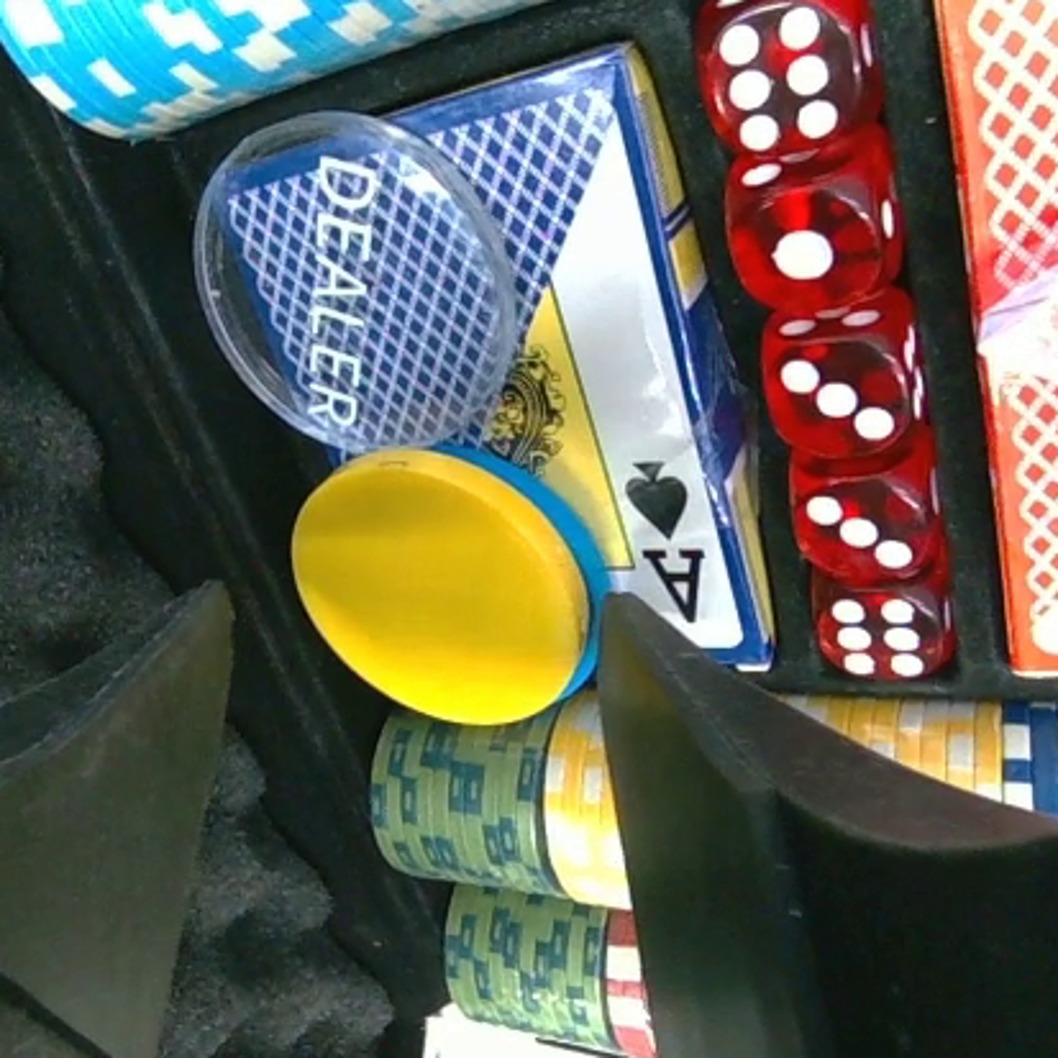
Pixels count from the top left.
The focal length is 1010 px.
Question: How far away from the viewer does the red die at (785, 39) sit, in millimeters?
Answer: Approximately 108 millimeters.

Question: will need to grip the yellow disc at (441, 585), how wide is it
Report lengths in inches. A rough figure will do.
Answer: Approximately 2 inches.

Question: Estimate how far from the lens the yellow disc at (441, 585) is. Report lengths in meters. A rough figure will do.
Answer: Approximately 0.16 meters.

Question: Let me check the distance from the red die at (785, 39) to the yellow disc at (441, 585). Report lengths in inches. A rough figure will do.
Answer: Approximately 3 inches.

